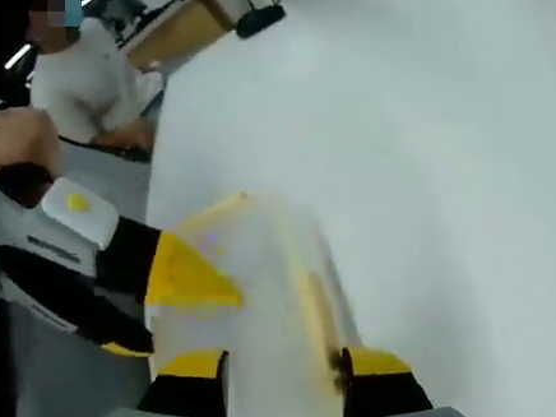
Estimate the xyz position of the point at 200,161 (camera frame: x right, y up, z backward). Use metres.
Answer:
(-0.096, 0.059, -0.325)

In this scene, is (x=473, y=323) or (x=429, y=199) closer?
(x=473, y=323)

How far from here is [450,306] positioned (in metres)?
0.142

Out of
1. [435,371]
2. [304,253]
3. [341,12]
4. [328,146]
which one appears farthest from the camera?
[341,12]

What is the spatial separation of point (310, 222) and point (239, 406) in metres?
0.166

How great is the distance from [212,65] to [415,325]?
497 mm

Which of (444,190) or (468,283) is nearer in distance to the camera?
(468,283)

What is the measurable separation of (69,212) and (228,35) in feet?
1.809

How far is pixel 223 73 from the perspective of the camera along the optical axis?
1.321 feet

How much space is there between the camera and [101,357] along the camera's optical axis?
0.225 m

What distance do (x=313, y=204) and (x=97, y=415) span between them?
0.326 m

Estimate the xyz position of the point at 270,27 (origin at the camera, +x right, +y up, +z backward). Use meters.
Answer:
(-0.014, 0.329, -0.410)

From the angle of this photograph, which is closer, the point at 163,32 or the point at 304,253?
the point at 304,253

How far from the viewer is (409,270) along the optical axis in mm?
166

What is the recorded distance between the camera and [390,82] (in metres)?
0.238

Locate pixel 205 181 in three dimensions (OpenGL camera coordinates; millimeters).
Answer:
(-83, 31, -304)

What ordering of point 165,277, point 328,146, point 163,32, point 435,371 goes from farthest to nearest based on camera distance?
1. point 163,32
2. point 328,146
3. point 435,371
4. point 165,277

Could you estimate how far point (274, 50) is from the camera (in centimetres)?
36.2

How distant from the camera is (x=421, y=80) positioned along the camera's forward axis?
0.221 meters

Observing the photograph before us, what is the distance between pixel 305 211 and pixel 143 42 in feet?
6.467

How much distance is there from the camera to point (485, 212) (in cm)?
15.3

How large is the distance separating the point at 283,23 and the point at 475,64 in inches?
12.89

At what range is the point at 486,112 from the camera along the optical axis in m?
0.176
